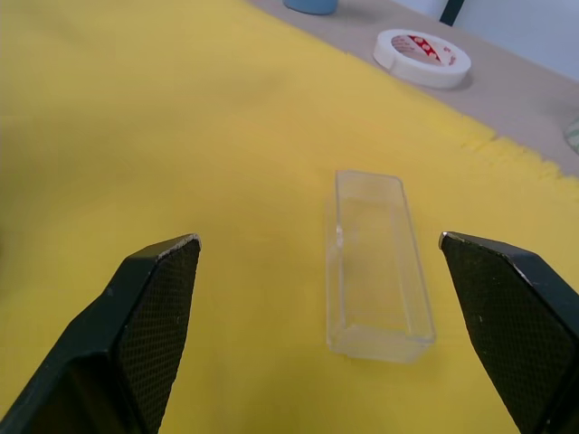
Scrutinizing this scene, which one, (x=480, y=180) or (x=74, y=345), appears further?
(x=480, y=180)

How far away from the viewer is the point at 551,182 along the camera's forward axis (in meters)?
0.25

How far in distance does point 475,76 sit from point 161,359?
460mm

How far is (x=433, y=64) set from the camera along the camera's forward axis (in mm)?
411

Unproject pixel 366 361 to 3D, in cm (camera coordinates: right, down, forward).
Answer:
(2.8, 5.5, 13.2)

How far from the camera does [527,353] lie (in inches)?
2.60

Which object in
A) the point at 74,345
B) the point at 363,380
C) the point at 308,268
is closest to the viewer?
the point at 74,345

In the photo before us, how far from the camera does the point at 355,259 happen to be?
163 mm

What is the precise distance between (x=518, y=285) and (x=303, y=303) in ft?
0.29

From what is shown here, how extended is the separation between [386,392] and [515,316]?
69 millimetres

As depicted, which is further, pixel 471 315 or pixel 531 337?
pixel 471 315

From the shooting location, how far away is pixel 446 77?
0.37m

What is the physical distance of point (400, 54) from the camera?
0.38 m

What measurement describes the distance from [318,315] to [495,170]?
18.1 cm

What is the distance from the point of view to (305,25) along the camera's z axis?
1.417 ft

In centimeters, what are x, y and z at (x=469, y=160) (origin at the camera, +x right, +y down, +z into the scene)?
(12.6, -3.7, 25.2)

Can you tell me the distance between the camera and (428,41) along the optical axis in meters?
0.41
